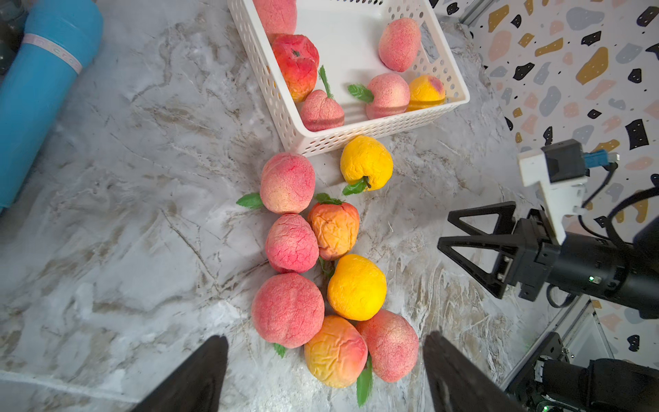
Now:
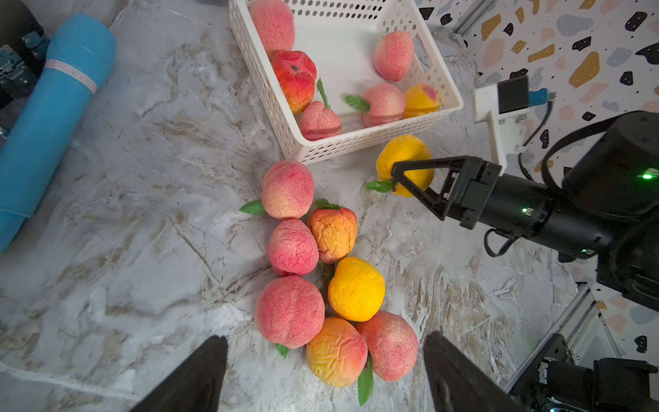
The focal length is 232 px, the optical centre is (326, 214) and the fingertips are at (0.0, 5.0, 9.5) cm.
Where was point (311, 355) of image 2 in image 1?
[309, 355]
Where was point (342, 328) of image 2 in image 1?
[341, 328]
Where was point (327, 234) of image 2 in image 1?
[328, 230]
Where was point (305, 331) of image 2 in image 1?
[304, 331]
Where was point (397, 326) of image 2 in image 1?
[398, 326]
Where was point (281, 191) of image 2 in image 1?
[280, 184]
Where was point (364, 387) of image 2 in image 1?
[363, 387]
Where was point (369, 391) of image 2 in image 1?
[368, 391]
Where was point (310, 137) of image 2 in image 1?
[312, 128]
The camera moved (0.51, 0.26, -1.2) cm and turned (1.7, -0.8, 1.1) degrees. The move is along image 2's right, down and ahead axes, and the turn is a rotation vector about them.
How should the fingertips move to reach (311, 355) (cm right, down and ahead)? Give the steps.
Match in image 1: (309, 355)
Lens distortion: small
With the camera's turn undone = (309, 355) rotated by (-1.7, 0.8, -1.1) degrees = (315, 365)
Parallax in y = 365 - 355 = 10 px
Pixels from centre = 365 - 214 = 151 px
Depth = (focal length × move down - pixels from centre × move ahead) / parallax = (232 × 0.26 - 151 × (-1.2)) / 10 = (60.32 - (-181.2)) / 10 = 241.52 / 10 = 24.2 cm
Right of the camera ≈ -1.5 cm
Down from the camera ≈ 13.8 cm
Offset = (right, down, depth) - fingertips = (-1.5, 13.8, 24.2) - (0.0, 5.0, 9.5) = (-1.5, 8.8, 14.7) cm
Between the fingers? no
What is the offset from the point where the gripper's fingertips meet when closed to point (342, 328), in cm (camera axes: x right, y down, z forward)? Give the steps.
Match in image 1: (341, 328)
Lens distortion: small
With the camera's turn undone = (341, 328) rotated by (-1.7, 0.8, -1.1) degrees = (347, 336)
Parallax in y = 336 - 328 = 8 px, too small to triangulate
Estimated depth ≈ 25.1 cm
Right of the camera ≈ 1.7 cm
Down from the camera ≈ 11.6 cm
Offset = (right, down, depth) - fingertips = (1.7, 11.6, 25.1) - (0.0, 5.0, 9.5) = (1.7, 6.6, 15.6) cm
Between the fingers? no
